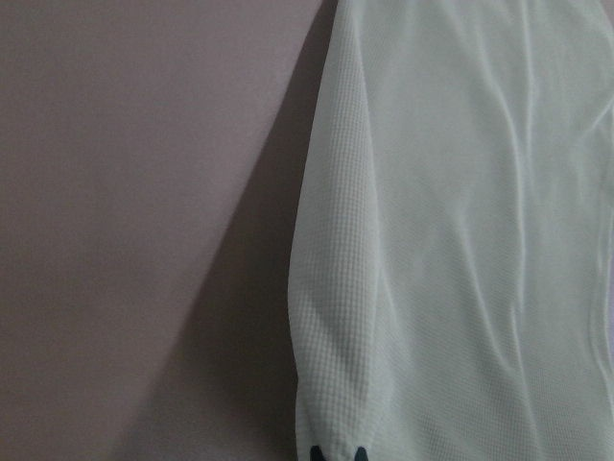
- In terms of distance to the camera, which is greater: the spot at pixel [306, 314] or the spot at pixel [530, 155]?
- the spot at pixel [530, 155]
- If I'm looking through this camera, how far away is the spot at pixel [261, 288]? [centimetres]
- around 22.9 centimeters
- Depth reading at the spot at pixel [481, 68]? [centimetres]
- around 33.7 centimeters
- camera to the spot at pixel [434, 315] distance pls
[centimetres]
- around 28.4 centimeters
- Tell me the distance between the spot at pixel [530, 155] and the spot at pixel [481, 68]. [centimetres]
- around 8.3 centimeters
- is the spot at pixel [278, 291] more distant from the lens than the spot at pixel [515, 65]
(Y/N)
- N
